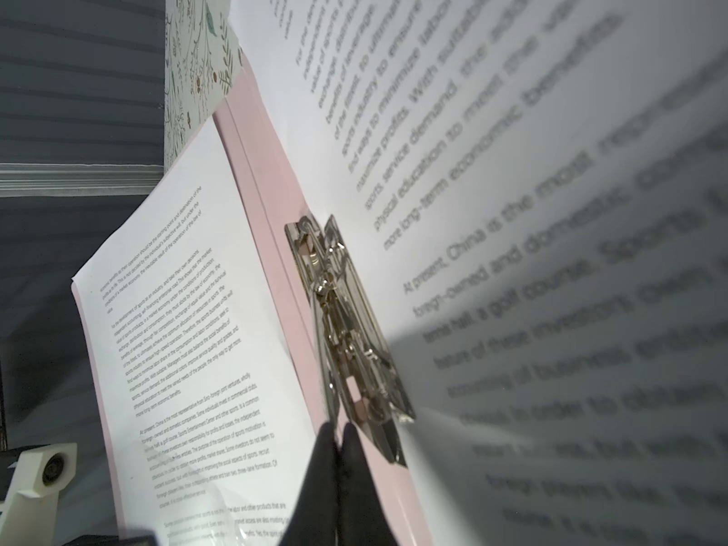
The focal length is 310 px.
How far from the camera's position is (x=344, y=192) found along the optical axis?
4.10 inches

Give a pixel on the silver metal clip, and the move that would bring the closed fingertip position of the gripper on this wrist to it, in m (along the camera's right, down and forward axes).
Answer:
(345, 321), offset (0.001, -0.032, 0.019)

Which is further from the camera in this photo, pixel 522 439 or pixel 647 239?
pixel 522 439

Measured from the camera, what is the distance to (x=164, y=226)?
0.19 metres

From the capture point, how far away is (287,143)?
131mm

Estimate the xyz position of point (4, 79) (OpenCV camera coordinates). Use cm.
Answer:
(-51.9, -26.2, 39.4)

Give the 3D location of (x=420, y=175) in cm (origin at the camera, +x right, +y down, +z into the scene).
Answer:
(1.4, -2.3, 7.8)

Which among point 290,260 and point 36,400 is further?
point 36,400

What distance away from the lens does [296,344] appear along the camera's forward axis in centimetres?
14.3

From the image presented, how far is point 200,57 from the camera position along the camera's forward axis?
0.25 metres

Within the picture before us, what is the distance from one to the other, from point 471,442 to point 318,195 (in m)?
0.09

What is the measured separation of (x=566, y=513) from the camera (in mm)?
66

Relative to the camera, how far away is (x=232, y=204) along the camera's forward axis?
6.28 inches

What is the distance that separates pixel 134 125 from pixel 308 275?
0.66 meters

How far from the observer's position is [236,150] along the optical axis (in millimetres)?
157

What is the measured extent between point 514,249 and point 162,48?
594 millimetres

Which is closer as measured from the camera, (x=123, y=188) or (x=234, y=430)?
(x=234, y=430)

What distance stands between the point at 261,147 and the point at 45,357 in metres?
0.69
